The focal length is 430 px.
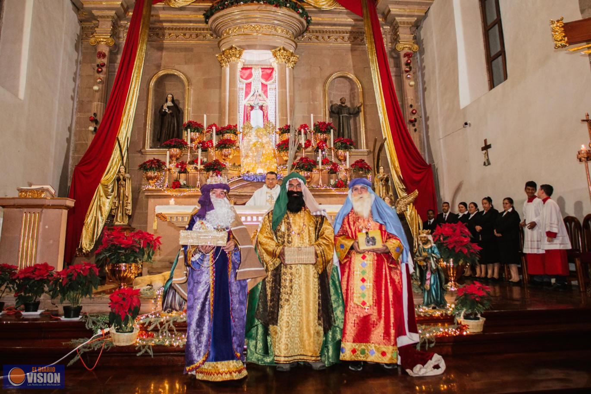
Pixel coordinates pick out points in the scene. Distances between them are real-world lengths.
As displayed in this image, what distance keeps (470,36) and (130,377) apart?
9.46 m

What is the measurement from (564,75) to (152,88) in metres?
8.88

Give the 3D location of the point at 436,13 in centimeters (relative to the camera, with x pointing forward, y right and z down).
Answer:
(1059, 345, -448)

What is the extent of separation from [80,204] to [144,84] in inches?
144

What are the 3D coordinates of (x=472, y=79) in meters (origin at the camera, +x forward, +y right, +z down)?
(9.54, 3.89, -2.58)

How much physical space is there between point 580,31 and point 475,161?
11.9 ft

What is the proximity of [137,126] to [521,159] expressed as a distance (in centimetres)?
854

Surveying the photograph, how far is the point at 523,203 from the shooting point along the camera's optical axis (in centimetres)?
761

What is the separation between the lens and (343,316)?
3.96 metres

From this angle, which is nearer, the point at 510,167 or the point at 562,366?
the point at 562,366

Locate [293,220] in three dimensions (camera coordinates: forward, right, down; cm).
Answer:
(405, -2, 22)

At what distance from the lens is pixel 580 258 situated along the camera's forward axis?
6195 mm

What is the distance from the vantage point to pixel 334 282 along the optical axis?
410 centimetres

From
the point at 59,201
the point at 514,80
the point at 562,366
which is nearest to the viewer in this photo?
the point at 562,366

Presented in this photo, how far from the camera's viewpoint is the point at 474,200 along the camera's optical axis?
9180 millimetres

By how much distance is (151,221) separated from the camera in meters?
7.73

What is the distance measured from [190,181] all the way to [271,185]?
11.2 ft

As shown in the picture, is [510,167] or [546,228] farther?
[510,167]

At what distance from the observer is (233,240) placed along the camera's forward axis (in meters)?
3.81

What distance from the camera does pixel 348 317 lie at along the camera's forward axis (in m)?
3.90

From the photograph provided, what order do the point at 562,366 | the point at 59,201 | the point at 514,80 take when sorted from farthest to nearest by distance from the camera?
the point at 514,80, the point at 59,201, the point at 562,366

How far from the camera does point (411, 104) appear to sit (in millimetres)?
10664
